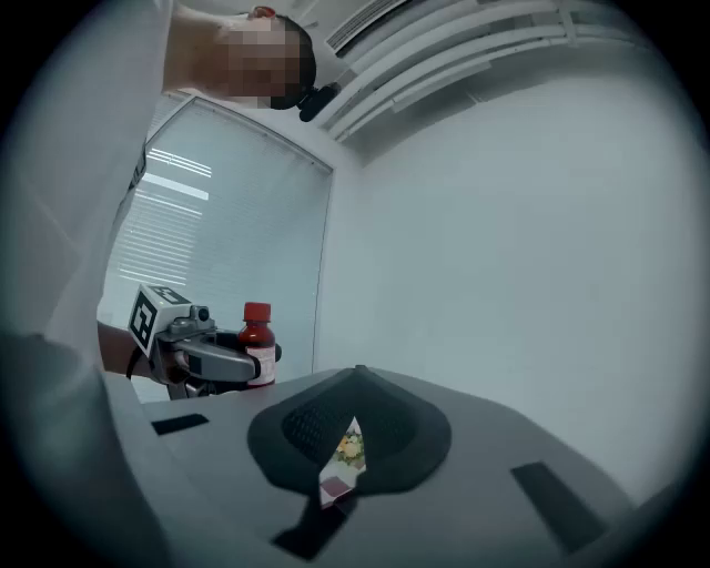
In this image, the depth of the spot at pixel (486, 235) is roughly 21.2in.
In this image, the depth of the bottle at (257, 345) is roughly 6.2in.
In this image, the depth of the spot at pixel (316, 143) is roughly 34.7in.
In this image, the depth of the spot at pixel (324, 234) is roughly 35.8in.
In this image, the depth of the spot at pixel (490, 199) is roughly 20.8in.
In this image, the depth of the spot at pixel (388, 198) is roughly 35.6in.
